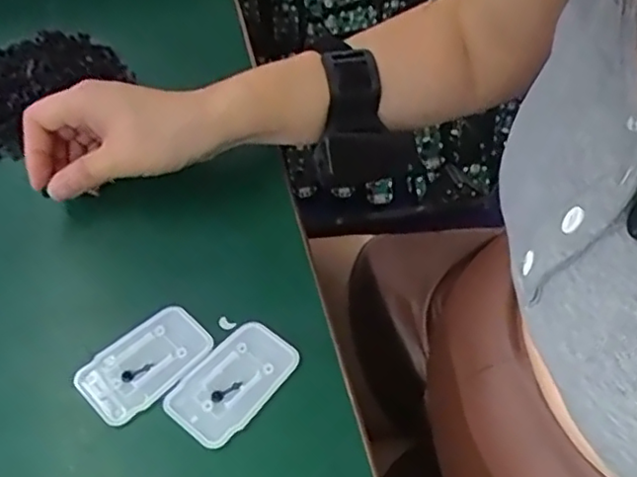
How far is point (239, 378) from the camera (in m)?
0.345
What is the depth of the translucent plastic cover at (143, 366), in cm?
35.2
